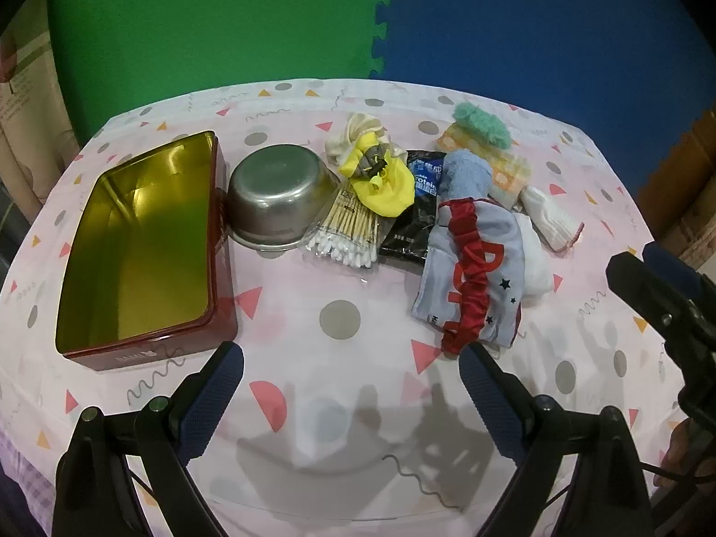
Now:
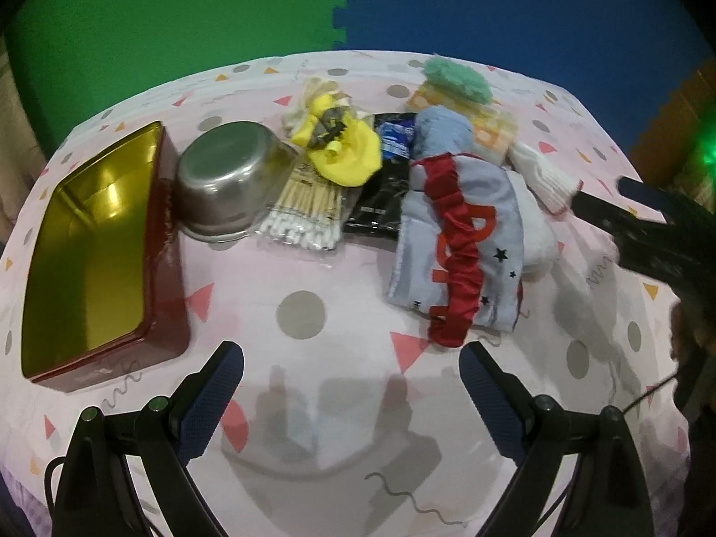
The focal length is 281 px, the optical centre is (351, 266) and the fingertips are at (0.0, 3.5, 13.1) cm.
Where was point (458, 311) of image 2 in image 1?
[468, 327]
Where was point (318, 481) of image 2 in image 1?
[341, 460]
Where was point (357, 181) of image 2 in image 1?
[393, 213]
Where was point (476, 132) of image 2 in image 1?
[494, 175]
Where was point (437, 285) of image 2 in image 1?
[452, 304]
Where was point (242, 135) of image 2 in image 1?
[294, 159]
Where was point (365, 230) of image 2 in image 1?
[396, 254]
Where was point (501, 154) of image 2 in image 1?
[514, 196]
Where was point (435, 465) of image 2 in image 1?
[440, 454]
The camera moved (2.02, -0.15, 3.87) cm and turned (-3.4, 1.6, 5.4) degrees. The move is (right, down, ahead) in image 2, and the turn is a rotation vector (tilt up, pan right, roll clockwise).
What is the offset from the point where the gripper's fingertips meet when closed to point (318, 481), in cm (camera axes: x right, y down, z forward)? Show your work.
In image 1: (341, 460)
Lens distortion: too large to triangulate
Depth by eye ≈ 12.8 cm
Right of the camera ≈ -2.0 cm
Down from the camera ≈ 12.6 cm
Offset = (right, down, depth) - fingertips = (-2.0, 12.6, 12.8) - (0.0, 3.5, 13.1) = (-2.0, 9.1, -0.3) cm
Between the fingers? no
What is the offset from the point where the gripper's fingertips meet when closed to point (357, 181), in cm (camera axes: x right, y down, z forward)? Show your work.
In image 1: (393, 213)
Lens distortion: small
Without the rotation = (393, 213) rotated by (3.4, -1.6, -5.4) degrees = (380, 192)
Disparity in x = 380 - 357 = 23 px
Pixels from centre = 380 - 351 = 29 px
Depth = (focal length * move right - pixels from centre * move ahead) / disparity = (281 * 2.02 - 29 * 3.87) / 23 = (567.62 - 112.23) / 23 = 455.39 / 23 = 19.8 cm
Right of the camera ≈ 0.4 cm
Down from the camera ≈ -6.2 cm
Offset = (right, down, depth) - fingertips = (0.4, -6.2, 19.8) - (0.0, 3.5, 13.1) = (0.4, -9.7, 6.7) cm
Between the fingers? no
